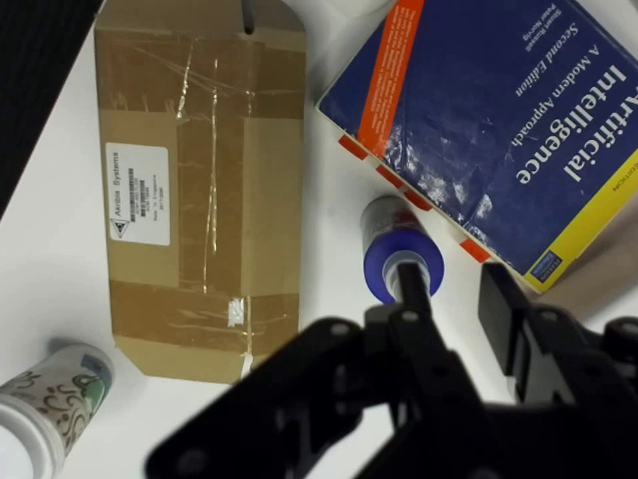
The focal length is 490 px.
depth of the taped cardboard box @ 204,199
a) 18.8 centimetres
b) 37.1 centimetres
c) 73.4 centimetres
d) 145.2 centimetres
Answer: b
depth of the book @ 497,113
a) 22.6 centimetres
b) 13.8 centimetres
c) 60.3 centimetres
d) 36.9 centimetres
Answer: d
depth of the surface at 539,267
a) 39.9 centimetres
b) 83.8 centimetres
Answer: a
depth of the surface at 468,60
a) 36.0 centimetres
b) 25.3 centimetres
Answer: a
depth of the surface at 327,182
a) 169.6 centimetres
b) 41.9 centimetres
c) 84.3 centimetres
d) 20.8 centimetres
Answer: b
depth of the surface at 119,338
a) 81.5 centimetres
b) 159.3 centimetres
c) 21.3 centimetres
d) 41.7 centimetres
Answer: d
